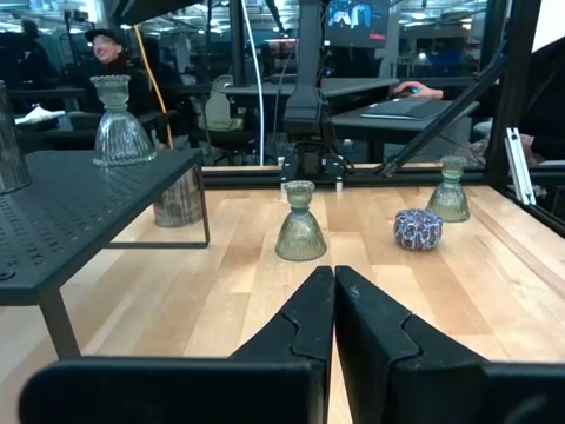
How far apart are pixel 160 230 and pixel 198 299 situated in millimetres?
206

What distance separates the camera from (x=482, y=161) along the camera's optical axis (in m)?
0.783

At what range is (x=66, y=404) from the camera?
37 mm

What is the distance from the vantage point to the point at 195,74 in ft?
8.225

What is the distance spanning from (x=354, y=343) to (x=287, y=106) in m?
0.626

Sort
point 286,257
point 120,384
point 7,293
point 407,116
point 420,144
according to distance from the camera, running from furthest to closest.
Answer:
point 407,116
point 420,144
point 286,257
point 7,293
point 120,384

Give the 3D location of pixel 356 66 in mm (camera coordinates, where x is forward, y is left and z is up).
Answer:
(2350, -457, 900)

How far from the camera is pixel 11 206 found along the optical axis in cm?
31.3

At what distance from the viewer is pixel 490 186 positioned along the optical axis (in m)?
0.747

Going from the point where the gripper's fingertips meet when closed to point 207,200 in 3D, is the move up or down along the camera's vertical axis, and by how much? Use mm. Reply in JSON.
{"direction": "up", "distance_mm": 41}

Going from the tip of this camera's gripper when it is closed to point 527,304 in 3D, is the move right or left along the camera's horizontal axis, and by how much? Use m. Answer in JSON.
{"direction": "right", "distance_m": 0.247}

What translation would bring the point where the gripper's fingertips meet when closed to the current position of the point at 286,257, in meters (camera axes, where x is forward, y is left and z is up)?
(0.395, 0.008, -0.040)

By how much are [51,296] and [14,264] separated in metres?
0.035

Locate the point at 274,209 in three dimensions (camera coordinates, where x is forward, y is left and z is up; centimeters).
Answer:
(66.9, 1.3, 0.5)

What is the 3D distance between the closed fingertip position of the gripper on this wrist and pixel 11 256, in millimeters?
215

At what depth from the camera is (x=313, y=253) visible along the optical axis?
1.640 ft

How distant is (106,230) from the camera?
26.7 centimetres

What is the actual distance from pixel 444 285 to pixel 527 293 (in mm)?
89

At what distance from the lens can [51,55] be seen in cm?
236.0

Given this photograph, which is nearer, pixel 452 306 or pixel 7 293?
pixel 7 293

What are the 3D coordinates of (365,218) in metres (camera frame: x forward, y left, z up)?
(0.613, -0.135, -0.011)

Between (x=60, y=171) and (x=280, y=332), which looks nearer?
(x=280, y=332)

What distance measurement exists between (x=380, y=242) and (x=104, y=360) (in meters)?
0.524

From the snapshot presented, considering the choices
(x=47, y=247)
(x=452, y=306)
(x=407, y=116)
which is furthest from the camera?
(x=407, y=116)

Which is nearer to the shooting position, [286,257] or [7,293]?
[7,293]

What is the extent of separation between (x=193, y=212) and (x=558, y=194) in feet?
2.175

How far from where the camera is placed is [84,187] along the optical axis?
0.357 meters
